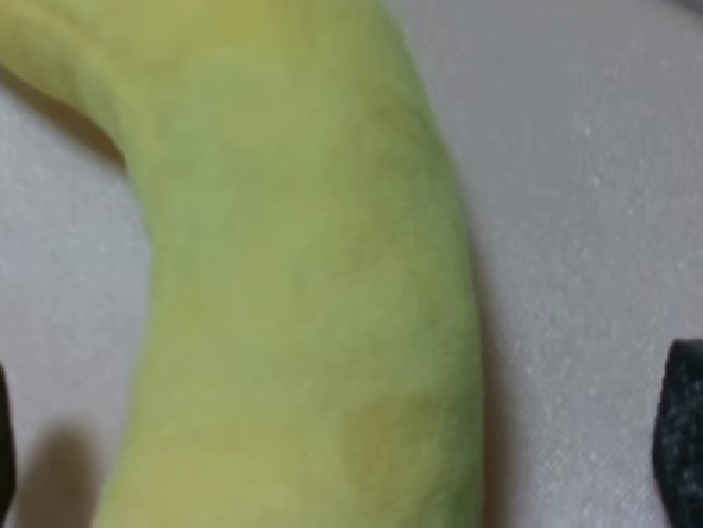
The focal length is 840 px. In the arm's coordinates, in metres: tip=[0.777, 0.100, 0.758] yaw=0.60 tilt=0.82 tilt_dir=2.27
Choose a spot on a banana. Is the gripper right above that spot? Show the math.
Banana: at (292, 221)
Where the gripper would land: (324, 406)
Gap right in the picture ≈ -0.002 m
Gap up in the picture ≈ 0.017 m
Picture right, in the arm's axes = (cos(yaw), sin(yaw)) = (cos(0.60), sin(0.60)) = (0.825, 0.565)
Picture up, in the arm's axes = (-sin(yaw), cos(yaw)) = (-0.565, 0.825)
Move = gap right · picture right + gap up · picture up = -0.002 · (0.825, 0.565) + 0.017 · (-0.565, 0.825) = (-0.011, 0.013) m
Goal = tip + move = (0.777, 0.100) + (-0.011, 0.013) = (0.766, 0.113) m
Length of the move = √((-0.011)² + 0.013²) = 0.017 m
Lined up (within 0.02 m)? 0.017 < 0.02, so yes
